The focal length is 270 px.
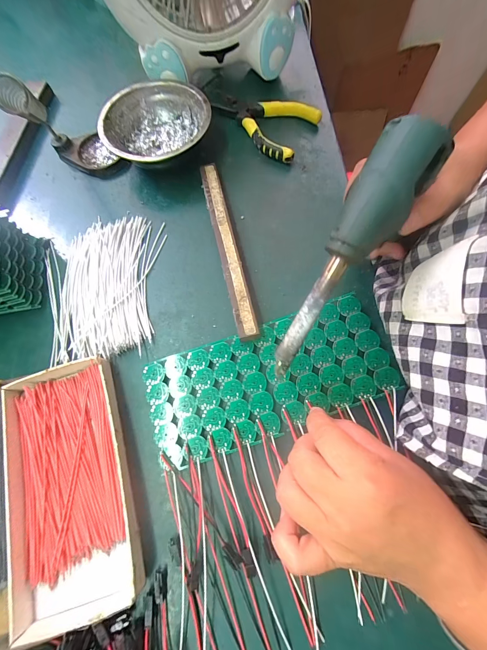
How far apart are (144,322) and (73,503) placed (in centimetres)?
16.4

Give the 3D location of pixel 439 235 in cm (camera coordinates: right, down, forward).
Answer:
(14.4, -6.6, 19.6)

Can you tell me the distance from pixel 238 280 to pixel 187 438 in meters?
0.153

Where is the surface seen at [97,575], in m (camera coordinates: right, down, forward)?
(-0.113, 0.195, 0.207)

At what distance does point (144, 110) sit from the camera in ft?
1.103

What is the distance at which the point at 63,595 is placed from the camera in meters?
0.205

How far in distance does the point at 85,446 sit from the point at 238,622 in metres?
0.181

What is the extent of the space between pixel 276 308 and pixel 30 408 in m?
0.249

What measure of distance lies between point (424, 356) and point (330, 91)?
89.7 centimetres

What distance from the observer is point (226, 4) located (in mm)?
320

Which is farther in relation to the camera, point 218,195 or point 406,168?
point 218,195

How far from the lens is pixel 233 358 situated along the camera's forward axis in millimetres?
252

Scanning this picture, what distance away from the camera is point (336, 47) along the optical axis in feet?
2.024

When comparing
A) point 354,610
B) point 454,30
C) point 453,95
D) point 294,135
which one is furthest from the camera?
point 453,95

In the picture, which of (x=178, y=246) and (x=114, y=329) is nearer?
(x=114, y=329)

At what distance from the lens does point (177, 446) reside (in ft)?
0.759

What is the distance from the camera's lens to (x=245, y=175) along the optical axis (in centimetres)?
32.2

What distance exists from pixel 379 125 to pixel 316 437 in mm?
931

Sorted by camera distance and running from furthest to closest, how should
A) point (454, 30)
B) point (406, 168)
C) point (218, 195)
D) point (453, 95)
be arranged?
point (453, 95), point (454, 30), point (218, 195), point (406, 168)

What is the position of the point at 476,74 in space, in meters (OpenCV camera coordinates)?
(0.640, -0.686, 0.730)

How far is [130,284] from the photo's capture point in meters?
0.283

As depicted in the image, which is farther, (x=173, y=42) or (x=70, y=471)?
(x=173, y=42)

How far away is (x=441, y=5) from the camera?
0.560m
